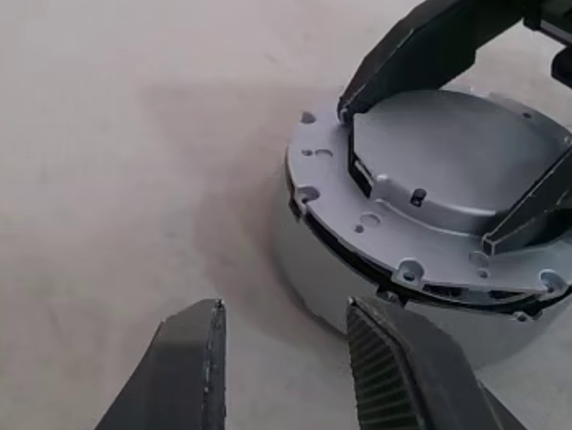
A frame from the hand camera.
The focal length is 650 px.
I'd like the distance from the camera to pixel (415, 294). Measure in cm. 16.9
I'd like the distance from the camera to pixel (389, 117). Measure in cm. 20.0
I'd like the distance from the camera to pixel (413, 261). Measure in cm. 16.8
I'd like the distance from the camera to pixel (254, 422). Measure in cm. 17.5
